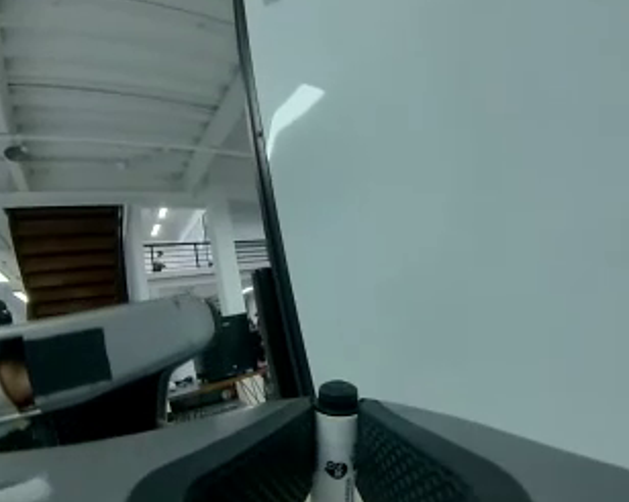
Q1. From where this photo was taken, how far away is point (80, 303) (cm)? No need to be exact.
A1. about 311 cm

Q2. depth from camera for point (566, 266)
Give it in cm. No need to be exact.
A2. about 9 cm

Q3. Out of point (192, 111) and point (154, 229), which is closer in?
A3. point (192, 111)

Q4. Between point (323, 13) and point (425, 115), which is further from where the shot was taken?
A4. point (323, 13)

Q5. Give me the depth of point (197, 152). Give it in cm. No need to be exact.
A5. about 272 cm

